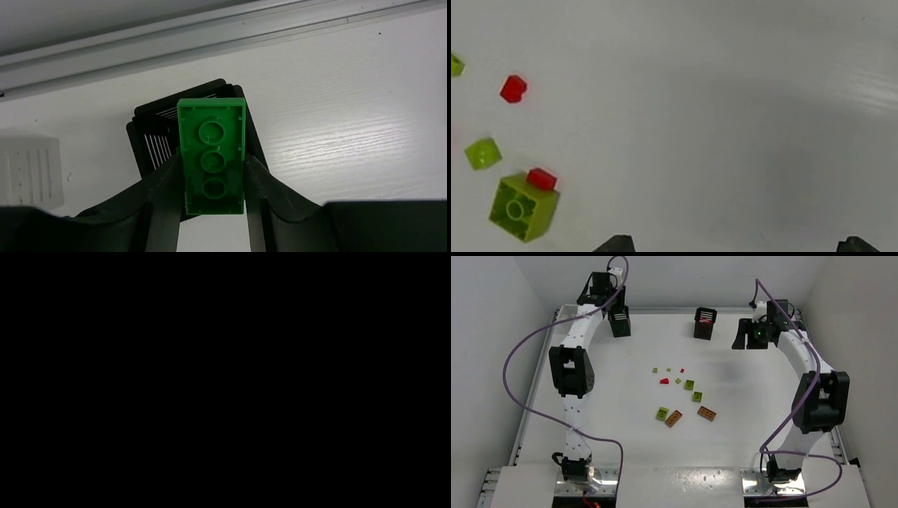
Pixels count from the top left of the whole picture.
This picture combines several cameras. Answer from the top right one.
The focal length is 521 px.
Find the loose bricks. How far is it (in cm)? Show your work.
Position in the image: (524, 205)
Opposite edges: (496, 190), (550, 223)
Size in pixels = √((550 − 496)² + (223 − 190)²) = 63 px
Real size ≈ 3.9 cm
Depth = focal length × real size / size in pixels = 521 × 3.9 / 63 = 32.3 cm
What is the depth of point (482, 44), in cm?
34.0
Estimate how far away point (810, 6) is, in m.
0.27
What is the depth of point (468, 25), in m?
0.34
